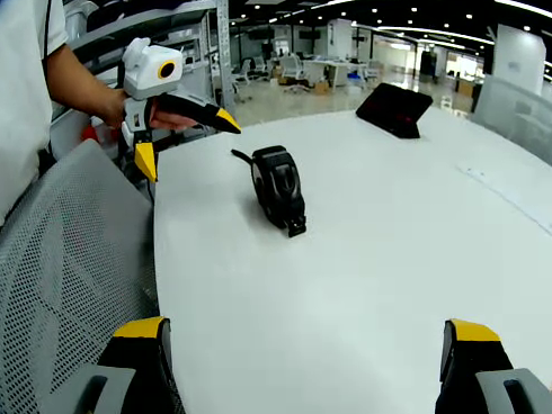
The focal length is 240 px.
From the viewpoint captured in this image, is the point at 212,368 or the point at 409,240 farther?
the point at 409,240

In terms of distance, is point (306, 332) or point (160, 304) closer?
point (306, 332)

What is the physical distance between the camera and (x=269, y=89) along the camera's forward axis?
14.310ft

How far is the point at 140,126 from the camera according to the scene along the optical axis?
24.5 centimetres

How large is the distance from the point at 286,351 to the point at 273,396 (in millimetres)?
42

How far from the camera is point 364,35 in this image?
4.320 metres

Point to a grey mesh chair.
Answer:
(51, 289)

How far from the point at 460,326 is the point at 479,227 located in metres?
0.289

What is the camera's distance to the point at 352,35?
4.371 m

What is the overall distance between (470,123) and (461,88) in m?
4.952

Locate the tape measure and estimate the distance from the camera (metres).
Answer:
[279, 186], 0.268 metres

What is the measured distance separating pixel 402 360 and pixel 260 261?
17.4cm

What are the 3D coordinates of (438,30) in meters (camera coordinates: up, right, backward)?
(4.273, 3.695, -3.504)

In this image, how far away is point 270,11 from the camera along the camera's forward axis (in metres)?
4.307

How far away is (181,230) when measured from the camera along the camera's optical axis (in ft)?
1.010

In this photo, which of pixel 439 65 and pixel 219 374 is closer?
pixel 219 374

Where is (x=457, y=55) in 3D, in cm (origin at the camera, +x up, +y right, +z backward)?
(357.4, 406.5, -346.7)

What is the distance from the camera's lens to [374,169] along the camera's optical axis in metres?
0.398

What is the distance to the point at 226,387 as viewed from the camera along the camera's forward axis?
14.9 cm
